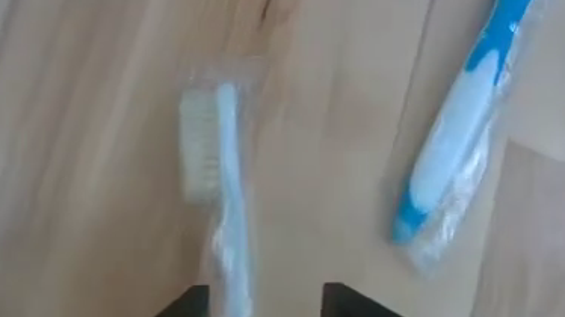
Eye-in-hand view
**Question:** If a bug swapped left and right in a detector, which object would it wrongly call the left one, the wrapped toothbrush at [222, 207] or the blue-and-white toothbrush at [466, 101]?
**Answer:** The blue-and-white toothbrush.

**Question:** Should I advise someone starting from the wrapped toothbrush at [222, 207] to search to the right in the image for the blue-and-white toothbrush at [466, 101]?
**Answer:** Yes.

